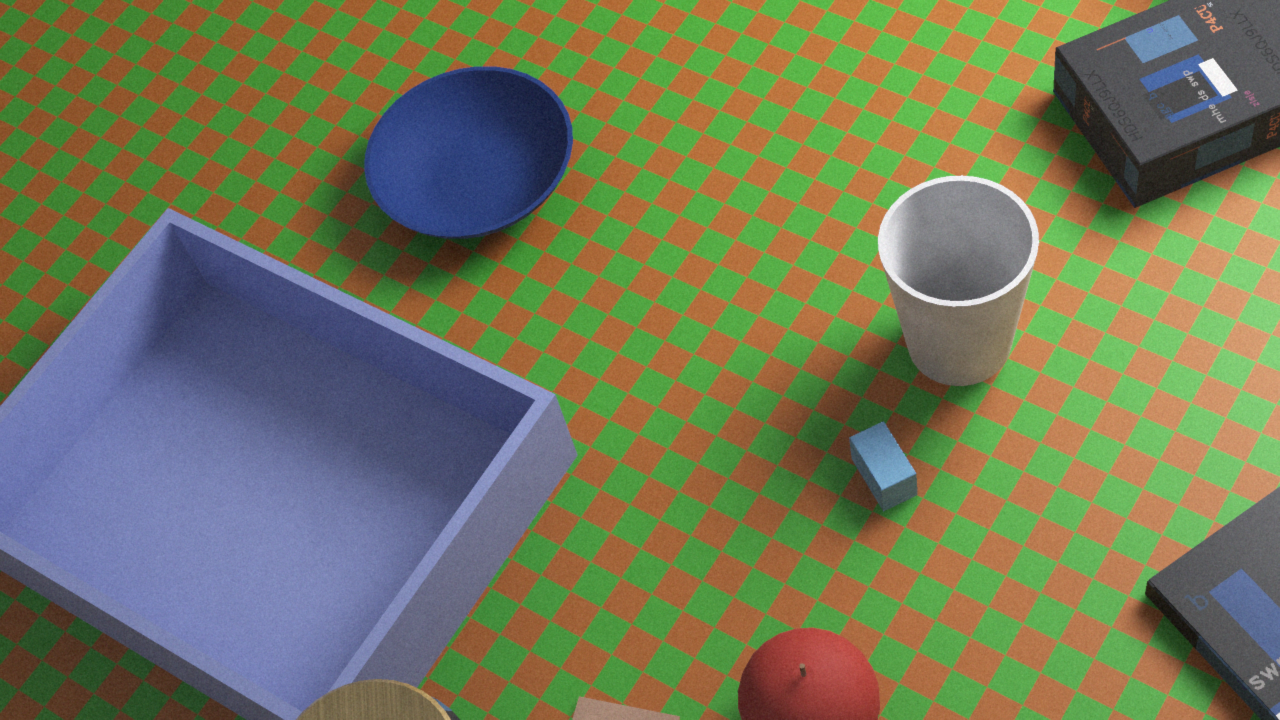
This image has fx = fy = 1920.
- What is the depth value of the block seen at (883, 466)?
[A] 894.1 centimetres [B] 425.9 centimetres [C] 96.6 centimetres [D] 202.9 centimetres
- C
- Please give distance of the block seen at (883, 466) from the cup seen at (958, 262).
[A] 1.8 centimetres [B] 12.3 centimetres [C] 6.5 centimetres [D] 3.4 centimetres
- B
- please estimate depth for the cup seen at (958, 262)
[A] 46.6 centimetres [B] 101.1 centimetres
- B
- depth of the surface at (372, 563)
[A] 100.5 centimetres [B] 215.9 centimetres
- A
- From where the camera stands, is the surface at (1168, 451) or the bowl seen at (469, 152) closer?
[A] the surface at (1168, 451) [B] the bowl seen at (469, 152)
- A
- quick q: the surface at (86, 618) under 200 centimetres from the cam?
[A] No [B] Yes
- B
